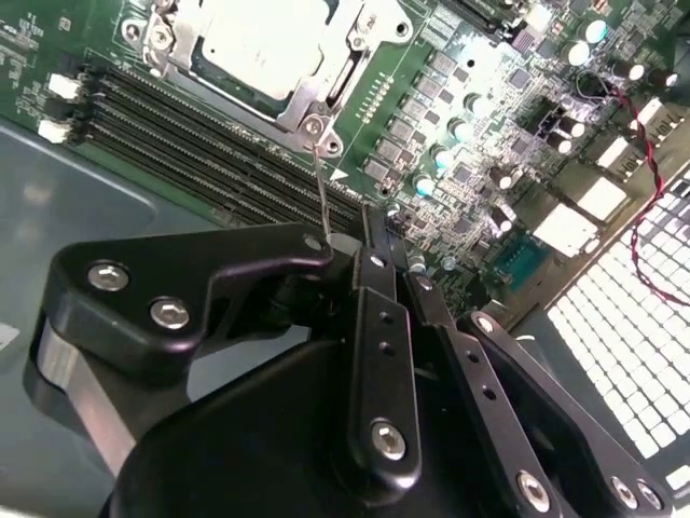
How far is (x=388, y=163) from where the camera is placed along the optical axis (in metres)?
0.194

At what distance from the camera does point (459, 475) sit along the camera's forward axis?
0.071 metres

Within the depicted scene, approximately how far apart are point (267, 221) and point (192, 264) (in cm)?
13.1

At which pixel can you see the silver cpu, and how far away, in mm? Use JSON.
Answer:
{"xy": [253, 42], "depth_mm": 168}

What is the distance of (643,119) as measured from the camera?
0.173m

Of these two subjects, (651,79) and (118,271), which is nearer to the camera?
(118,271)

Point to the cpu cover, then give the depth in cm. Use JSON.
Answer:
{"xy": [298, 101], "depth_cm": 17.9}

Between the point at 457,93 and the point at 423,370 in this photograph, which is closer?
the point at 423,370

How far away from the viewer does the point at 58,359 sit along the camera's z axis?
72 millimetres

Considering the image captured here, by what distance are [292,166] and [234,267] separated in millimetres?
118

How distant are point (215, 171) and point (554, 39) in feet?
0.514

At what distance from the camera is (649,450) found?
12.8cm

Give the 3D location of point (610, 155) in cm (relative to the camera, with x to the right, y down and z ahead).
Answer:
(11.4, -4.3, 18.0)

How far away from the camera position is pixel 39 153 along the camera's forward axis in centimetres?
18.9

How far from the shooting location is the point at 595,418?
147 millimetres

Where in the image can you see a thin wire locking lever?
(322, 193)

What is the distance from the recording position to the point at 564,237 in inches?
7.20

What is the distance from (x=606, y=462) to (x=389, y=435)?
0.165 feet

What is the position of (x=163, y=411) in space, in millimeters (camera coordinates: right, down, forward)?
(-28, 24, 66)

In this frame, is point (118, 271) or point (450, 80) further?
point (450, 80)
